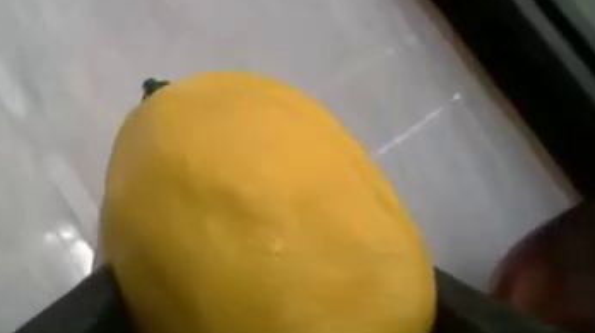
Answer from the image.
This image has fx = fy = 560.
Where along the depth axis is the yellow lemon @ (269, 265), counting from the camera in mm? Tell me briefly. Roughly 79 mm from the viewpoint.
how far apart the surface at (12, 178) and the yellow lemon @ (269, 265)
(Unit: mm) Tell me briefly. 75 mm or so.
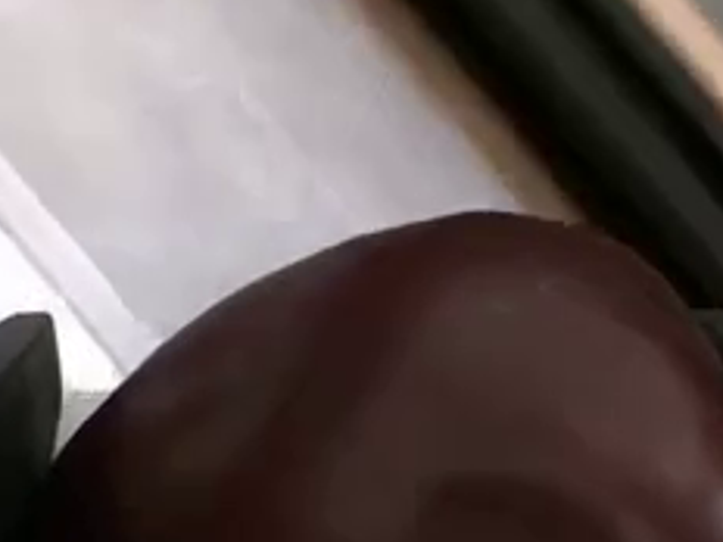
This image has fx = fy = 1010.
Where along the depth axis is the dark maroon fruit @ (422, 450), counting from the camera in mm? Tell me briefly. Roughly 76 mm from the viewpoint.
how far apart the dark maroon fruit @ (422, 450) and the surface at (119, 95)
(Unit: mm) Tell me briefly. 95 mm or so.
